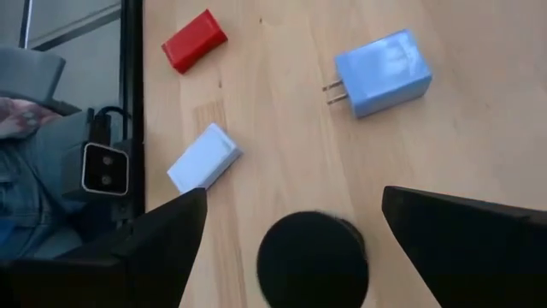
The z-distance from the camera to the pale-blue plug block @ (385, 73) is 19.6 centimeters.
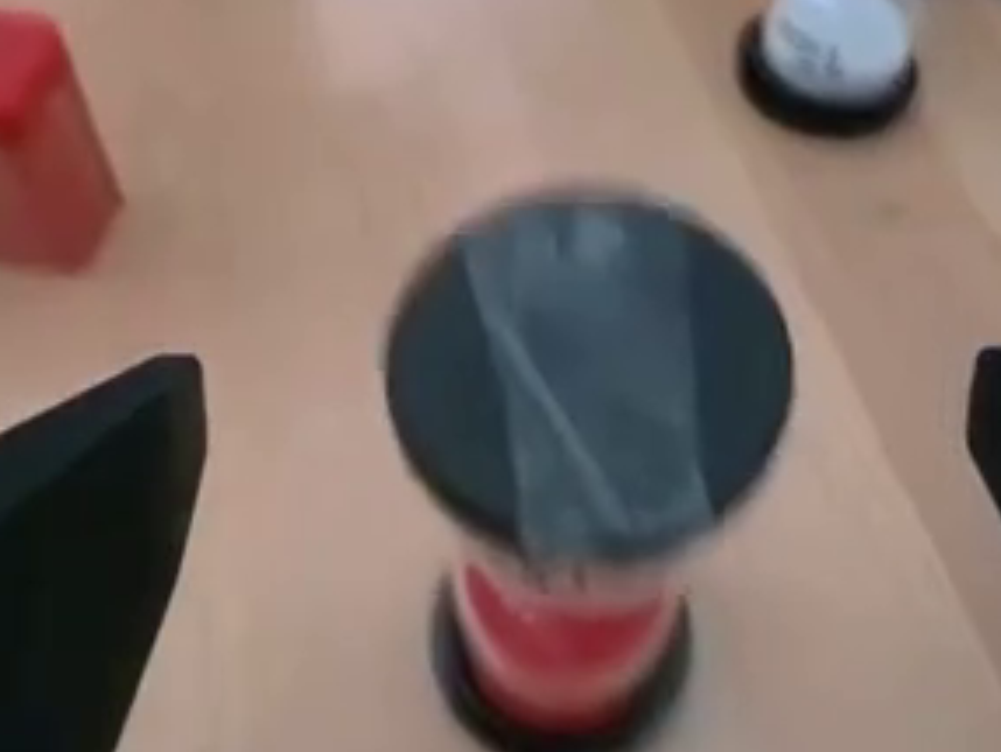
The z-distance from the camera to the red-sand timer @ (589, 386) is 12.6 centimeters.
